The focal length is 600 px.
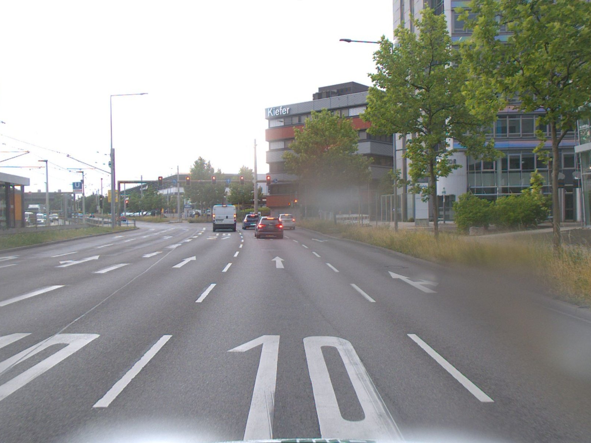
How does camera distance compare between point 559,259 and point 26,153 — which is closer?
point 559,259

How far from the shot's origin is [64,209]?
42.8m

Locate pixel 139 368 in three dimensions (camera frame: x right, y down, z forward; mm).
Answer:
(-1625, 1465, 6238)

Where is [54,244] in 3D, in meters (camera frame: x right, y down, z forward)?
(-12.27, 1.12, 30.36)

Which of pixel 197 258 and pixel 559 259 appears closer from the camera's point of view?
pixel 559 259

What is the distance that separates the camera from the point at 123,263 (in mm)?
19606

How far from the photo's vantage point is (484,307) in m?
10.8

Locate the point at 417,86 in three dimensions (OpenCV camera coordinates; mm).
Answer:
(5142, -5434, 25165)

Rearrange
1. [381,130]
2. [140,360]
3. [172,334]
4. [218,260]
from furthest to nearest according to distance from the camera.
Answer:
[381,130] → [218,260] → [172,334] → [140,360]

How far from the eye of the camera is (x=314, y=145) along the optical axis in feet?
166

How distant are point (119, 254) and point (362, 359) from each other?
19234mm

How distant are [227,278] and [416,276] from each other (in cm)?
511

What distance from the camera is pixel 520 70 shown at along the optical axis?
40.9 ft

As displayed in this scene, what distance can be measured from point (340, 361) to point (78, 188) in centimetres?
4570

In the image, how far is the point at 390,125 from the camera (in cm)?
2439

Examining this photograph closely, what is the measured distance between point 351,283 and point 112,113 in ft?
139

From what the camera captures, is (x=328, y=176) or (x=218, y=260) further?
(x=328, y=176)

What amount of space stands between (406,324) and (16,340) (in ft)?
17.7

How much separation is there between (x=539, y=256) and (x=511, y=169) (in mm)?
50646

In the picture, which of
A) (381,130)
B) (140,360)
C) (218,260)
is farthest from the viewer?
(381,130)

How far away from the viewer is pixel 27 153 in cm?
5481

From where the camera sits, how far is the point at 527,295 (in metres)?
11.9

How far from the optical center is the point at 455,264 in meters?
17.4
